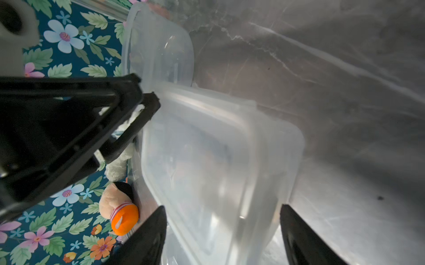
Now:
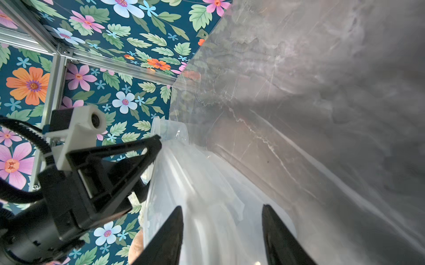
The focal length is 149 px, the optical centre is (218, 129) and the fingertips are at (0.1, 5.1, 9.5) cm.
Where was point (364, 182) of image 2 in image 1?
[361, 54]
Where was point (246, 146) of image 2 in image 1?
[243, 62]
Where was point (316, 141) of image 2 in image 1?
[321, 33]
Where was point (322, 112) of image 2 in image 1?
[330, 4]
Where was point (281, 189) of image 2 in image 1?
[281, 89]
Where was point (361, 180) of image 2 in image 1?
[358, 54]
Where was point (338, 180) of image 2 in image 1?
[338, 61]
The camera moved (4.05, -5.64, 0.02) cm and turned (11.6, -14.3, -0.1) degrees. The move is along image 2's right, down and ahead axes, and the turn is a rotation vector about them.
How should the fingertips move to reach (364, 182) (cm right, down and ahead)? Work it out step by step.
Same point in image 1: (361, 54)
Lens distortion: small, but non-square pixels can throw off triangulation
Depth by eye ~ 8.2 cm
Right of the camera = (x - centre x) * depth / focal length = (364 - 218) * 8.2 / 149 = 8.0 cm
Down from the camera = (y - centre y) * depth / focal length = (182 - 129) * 8.2 / 149 = 2.9 cm
Offset = (right, down, depth) - fingertips = (8.0, 2.9, 8.2) - (0.1, 5.1, 9.5) = (7.9, -2.2, -1.3) cm
Is that point where the fingertips would close? no
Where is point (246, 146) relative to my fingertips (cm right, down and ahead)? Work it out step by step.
Same point in image 1: (243, 62)
Lens distortion: small, but non-square pixels can throw off triangulation
Depth by eye ~ 17.2 cm
Right of the camera ~ 3.2 cm
Down from the camera ~ 1.8 cm
Offset = (right, down, depth) - fingertips = (3.2, 1.8, 17.2) - (0.1, 5.1, 9.5) = (3.1, -3.3, 7.7) cm
Is that point where the fingertips would close? no
